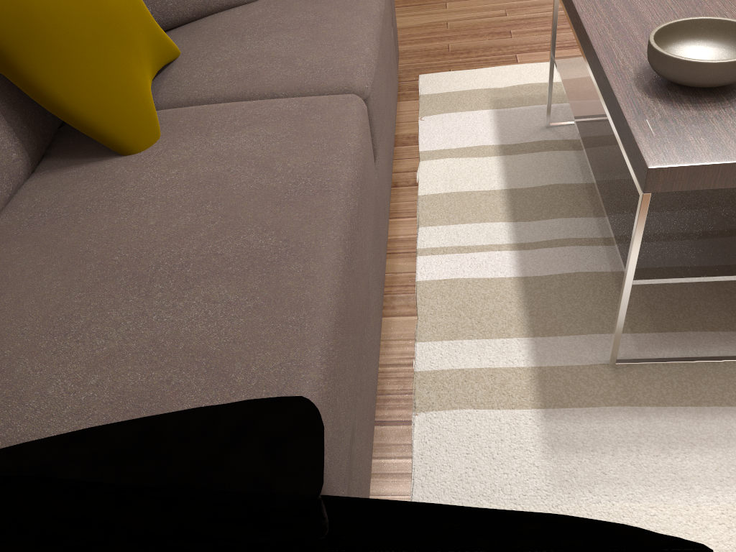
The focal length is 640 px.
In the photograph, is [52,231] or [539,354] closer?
[52,231]

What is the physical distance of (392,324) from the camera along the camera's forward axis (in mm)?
1694

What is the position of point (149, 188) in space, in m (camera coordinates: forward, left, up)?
(1.24, 0.43, 0.17)

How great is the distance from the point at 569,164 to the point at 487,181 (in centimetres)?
28

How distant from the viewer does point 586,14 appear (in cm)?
163

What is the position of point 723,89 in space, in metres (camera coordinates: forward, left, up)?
(1.29, -0.72, 0.38)

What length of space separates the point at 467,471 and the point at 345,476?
40 cm

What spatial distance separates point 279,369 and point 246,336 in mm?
85

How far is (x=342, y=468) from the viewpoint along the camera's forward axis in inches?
38.5

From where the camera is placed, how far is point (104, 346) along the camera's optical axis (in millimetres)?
959

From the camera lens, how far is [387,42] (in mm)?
2044

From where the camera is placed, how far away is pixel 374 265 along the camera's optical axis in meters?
1.52

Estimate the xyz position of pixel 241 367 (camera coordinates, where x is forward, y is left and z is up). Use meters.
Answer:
(0.91, 0.18, -0.13)

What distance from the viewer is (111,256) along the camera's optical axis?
3.61 feet

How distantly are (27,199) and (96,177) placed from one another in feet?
0.48

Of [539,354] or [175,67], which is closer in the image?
[539,354]

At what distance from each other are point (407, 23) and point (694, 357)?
230cm

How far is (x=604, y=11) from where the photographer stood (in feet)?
5.37

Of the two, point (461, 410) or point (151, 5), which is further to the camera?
point (151, 5)

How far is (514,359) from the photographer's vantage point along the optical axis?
1.55 meters

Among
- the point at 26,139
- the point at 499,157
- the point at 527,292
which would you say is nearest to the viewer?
the point at 26,139

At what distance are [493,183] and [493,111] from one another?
1.54 ft

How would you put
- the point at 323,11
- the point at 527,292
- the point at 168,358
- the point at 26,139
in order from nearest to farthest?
1. the point at 168,358
2. the point at 26,139
3. the point at 527,292
4. the point at 323,11
